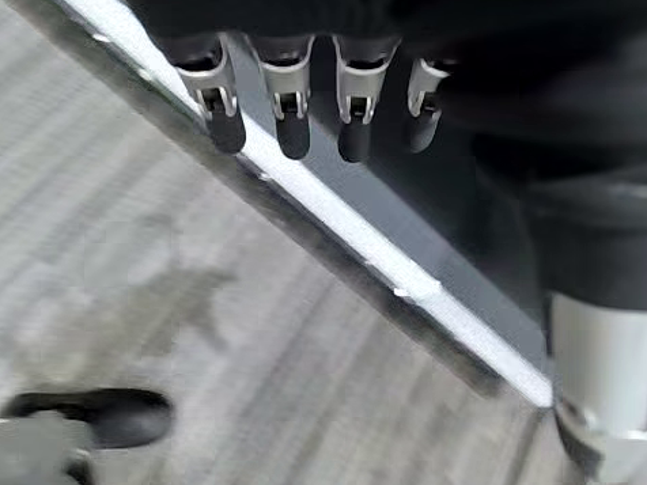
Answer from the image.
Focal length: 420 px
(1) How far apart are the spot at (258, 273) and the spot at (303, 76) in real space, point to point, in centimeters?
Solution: About 50.1 centimeters
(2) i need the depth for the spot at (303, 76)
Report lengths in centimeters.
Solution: About 15.7 centimeters
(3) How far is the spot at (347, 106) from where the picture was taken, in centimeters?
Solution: About 15.3 centimeters
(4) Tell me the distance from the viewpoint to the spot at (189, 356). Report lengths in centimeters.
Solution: About 58.5 centimeters
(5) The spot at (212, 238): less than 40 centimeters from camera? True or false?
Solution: False
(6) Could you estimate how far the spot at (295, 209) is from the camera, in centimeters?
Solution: About 67.4 centimeters
